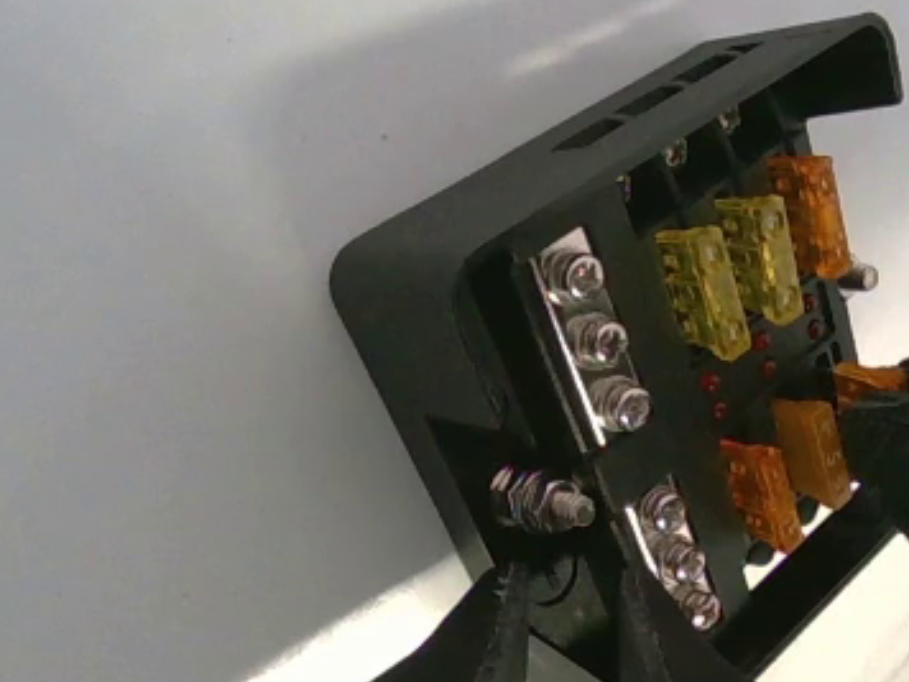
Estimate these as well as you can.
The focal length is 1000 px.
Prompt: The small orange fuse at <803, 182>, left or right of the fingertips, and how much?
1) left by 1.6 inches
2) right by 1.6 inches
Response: 2) right by 1.6 inches

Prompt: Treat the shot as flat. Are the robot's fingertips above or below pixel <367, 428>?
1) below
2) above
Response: 1) below

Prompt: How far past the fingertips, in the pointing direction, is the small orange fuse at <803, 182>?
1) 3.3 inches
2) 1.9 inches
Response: 2) 1.9 inches

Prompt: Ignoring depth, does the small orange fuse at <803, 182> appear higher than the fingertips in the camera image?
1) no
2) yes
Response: 2) yes

